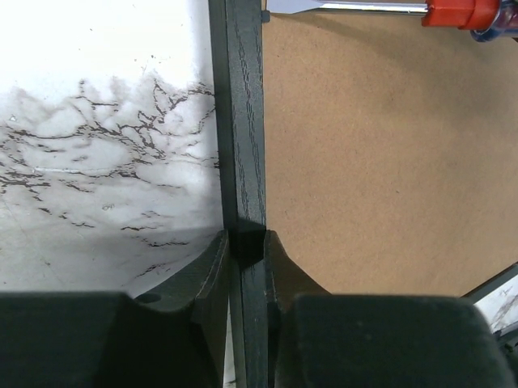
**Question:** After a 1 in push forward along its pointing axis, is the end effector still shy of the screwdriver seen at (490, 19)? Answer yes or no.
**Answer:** Yes

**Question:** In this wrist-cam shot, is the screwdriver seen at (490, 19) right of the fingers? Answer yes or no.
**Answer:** Yes

